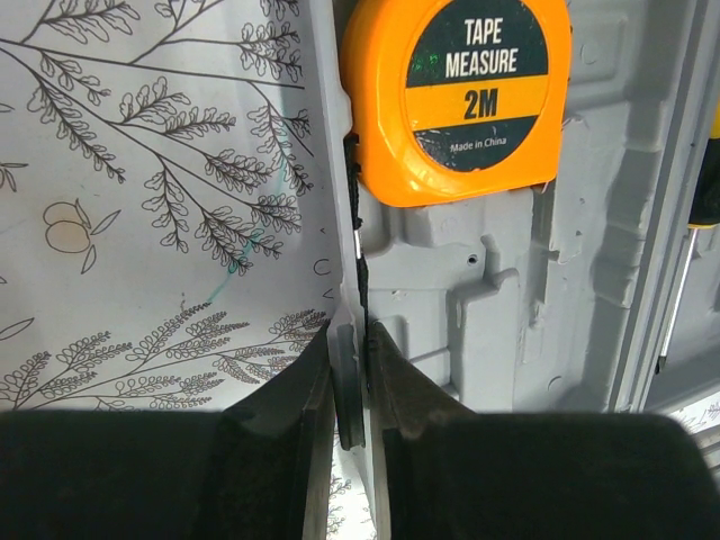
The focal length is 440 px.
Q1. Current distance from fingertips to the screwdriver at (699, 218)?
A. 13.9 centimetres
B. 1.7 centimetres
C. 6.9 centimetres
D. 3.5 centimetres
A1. A

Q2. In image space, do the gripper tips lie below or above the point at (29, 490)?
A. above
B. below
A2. A

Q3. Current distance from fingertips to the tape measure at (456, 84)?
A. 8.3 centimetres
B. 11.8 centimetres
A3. A

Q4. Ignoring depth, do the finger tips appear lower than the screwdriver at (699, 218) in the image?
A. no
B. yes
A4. B

